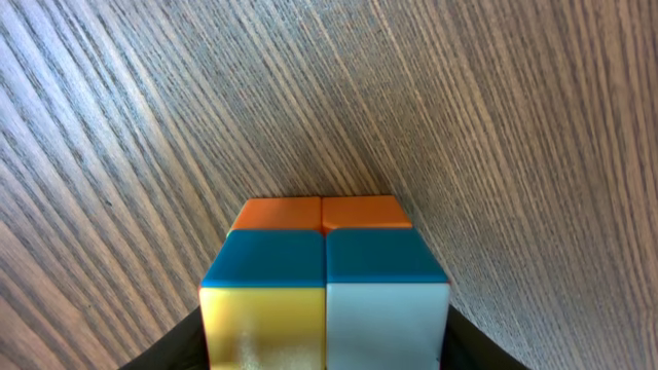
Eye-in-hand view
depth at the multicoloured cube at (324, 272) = 69 millimetres.
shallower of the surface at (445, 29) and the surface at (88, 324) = The surface at (445, 29).
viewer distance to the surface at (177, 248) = 117 millimetres.
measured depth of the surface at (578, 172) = 112 millimetres.
